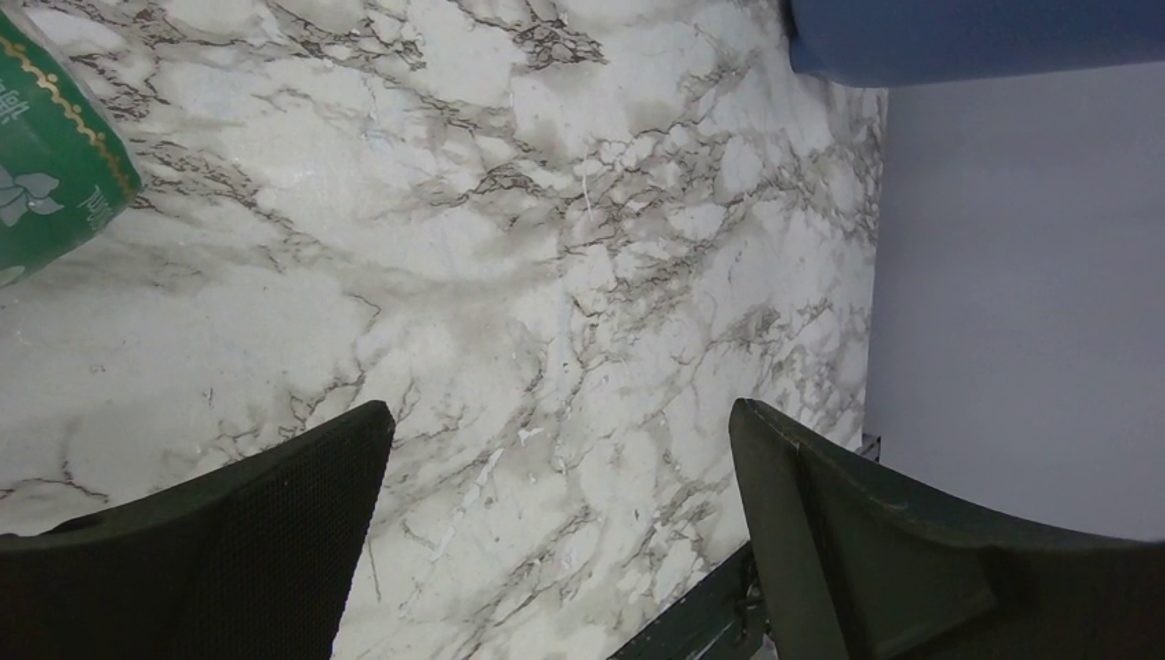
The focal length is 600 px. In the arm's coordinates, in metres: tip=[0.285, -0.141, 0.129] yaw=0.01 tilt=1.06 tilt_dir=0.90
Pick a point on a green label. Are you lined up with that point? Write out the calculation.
Green label: pixel (70, 182)
Spot straight below the gripper: (327, 356)
Offset right in the picture ≈ -0.080 m
Offset up in the picture ≈ 0.054 m
Picture right, in the arm's axes = (cos(yaw), sin(yaw)) = (cos(0.01), sin(0.01)) = (1.000, 0.010)
Picture up, in the arm's axes = (-sin(yaw), cos(yaw)) = (-0.010, 1.000)
Move = offset right × picture right + offset up × picture up = -0.080 × (1.000, 0.010) + 0.054 × (-0.010, 1.000) = (-0.081, 0.053) m
Goal = tip + move = (0.285, -0.141) + (-0.081, 0.053) = (0.204, -0.088) m
Length of the move = √((-0.081)² + 0.053²) = 0.097 m
Lined up (within 0.02 m)? 0.097 ≥ 0.02, so no
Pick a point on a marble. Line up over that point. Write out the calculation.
Marble: pixel (503, 216)
Spot straight below the gripper: (327, 356)
Offset right in the picture ≈ 0.091 m
Offset up in the picture ≈ 0.058 m
Picture right, in the arm's axes = (cos(yaw), sin(yaw)) = (cos(0.01), sin(0.01)) = (1.000, 0.010)
Picture up, in the arm's axes = (-sin(yaw), cos(yaw)) = (-0.010, 1.000)
Move = offset right × picture right + offset up × picture up = 0.091 × (1.000, 0.010) + 0.058 × (-0.010, 1.000) = (0.090, 0.059) m
Goal = tip + move = (0.285, -0.141) + (0.090, 0.059) = (0.375, -0.082) m
Length of the move = √(0.090² + 0.059²) = 0.108 m
Lined up before the move (within 0.02 m)? 0.108 ≥ 0.02, so no
